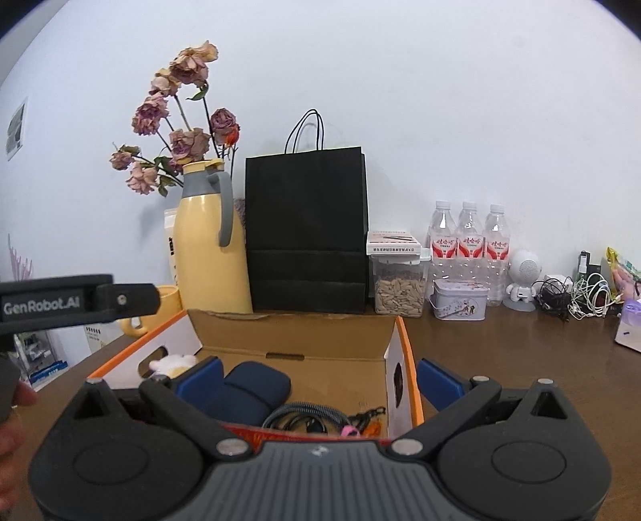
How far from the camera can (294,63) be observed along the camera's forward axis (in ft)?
1.88

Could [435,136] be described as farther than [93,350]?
No

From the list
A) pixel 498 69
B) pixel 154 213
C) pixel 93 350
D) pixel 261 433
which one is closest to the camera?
pixel 261 433

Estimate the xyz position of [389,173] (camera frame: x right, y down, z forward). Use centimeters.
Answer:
(15.1, -25.7, 61.5)

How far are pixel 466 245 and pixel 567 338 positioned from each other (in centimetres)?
29.0

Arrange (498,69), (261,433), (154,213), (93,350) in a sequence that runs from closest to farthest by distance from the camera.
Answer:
1. (261,433)
2. (498,69)
3. (154,213)
4. (93,350)

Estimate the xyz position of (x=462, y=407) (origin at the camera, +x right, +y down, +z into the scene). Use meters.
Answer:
(0.039, 0.033, 0.071)

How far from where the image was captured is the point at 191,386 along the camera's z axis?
0.329ft

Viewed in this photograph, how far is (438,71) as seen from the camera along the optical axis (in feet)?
1.67

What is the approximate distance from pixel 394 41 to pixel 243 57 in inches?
15.19

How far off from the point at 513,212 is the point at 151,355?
0.75 meters

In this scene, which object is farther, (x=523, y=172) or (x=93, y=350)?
(x=93, y=350)

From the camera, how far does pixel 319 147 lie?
2.063 ft

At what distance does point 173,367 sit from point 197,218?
27.5 cm

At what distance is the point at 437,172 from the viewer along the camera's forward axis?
58.8 centimetres

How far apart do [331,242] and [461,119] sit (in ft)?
1.36

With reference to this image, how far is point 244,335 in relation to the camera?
43.9 cm

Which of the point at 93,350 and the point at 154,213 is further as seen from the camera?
the point at 93,350

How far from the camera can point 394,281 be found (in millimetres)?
554

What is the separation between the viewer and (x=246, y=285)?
0.56 meters

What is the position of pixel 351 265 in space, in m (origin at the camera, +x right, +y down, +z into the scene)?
(0.058, -0.047, 0.577)

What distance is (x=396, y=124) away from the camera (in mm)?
575

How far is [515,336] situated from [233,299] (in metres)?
0.52
